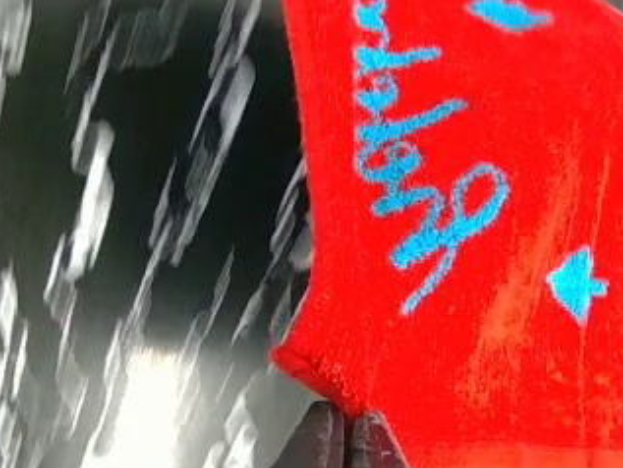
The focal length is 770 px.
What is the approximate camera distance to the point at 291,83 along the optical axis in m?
0.395

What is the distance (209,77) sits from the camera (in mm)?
379

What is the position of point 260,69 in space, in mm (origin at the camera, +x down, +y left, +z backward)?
(-79, 24, -389)

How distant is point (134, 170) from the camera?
362mm

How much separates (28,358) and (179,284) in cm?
7.4

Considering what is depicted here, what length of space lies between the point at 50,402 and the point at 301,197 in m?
0.154

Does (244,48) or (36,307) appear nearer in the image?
(36,307)

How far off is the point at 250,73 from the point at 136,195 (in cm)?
8.3

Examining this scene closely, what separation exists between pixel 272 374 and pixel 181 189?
101 mm

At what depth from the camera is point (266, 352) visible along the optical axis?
38.2cm

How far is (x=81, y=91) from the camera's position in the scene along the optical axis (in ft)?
1.166

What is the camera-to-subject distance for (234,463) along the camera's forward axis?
0.371 meters

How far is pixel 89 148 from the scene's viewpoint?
1.165ft

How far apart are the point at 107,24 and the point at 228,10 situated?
0.058 m

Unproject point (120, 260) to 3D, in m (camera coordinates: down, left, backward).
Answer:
(0.013, 0.087, -0.357)

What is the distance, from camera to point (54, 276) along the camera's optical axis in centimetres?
34.6

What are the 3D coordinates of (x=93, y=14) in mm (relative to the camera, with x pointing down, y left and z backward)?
(-96, 96, -360)

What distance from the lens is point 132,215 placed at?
14.19 inches

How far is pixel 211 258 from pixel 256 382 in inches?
2.57
